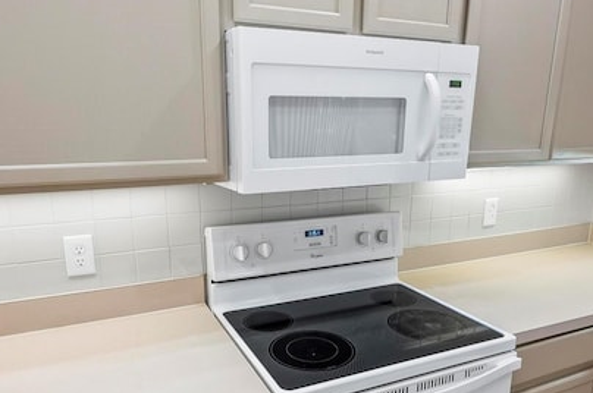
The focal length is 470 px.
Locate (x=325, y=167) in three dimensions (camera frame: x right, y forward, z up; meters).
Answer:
(0.07, 1.20, 0.07)

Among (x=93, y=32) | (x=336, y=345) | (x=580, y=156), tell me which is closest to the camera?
(x=93, y=32)

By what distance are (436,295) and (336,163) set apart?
71 cm

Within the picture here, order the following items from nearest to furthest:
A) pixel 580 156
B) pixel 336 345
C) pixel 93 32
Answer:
pixel 93 32 → pixel 336 345 → pixel 580 156

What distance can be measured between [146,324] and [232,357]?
33 cm

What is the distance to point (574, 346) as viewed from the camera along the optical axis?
1.48 metres

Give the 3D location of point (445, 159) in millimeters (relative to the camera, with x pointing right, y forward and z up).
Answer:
(428, 1380, 104)

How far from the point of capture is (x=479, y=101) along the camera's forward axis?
1.52 m

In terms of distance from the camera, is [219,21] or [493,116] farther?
[493,116]

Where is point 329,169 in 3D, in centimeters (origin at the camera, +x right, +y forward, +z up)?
(8, 121, 7)

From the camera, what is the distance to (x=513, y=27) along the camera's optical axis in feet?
4.98

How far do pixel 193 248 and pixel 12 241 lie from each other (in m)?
0.50

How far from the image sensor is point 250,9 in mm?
1143

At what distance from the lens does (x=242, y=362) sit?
1.15 metres

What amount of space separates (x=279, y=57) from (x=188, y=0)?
239 millimetres

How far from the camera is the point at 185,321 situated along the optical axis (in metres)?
1.37

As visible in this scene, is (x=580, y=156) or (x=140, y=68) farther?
(x=580, y=156)

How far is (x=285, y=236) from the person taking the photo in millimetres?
1520

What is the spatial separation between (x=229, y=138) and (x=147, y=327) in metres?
0.61

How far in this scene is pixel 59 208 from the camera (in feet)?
4.27

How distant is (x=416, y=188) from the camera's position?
5.97ft

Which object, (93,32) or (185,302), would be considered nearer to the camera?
(93,32)

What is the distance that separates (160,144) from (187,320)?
569 millimetres
